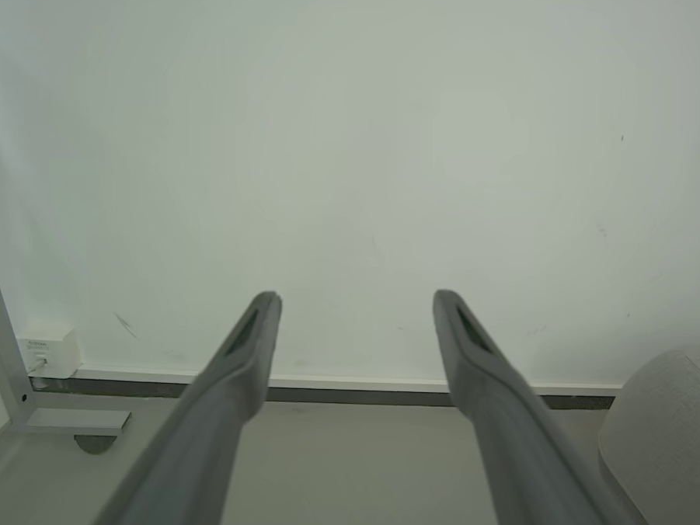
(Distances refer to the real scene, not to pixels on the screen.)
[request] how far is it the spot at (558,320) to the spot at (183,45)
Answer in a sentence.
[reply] The spot at (558,320) and the spot at (183,45) sit about 842 mm from each other.
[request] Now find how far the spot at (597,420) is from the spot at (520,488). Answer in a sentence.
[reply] Measured in 3D, the distance from the spot at (520,488) to the spot at (597,420) is 989 mm.
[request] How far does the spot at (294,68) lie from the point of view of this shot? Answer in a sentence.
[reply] The distance from the camera to the spot at (294,68) comes out to 579 mm.
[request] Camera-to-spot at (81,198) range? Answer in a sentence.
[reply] Measured from the camera, the spot at (81,198) is 637 mm away.
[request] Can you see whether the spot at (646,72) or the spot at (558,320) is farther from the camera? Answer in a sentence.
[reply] Of the spot at (646,72) and the spot at (558,320), the one farther from the camera is the spot at (558,320).
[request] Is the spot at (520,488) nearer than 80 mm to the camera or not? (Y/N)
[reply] Y
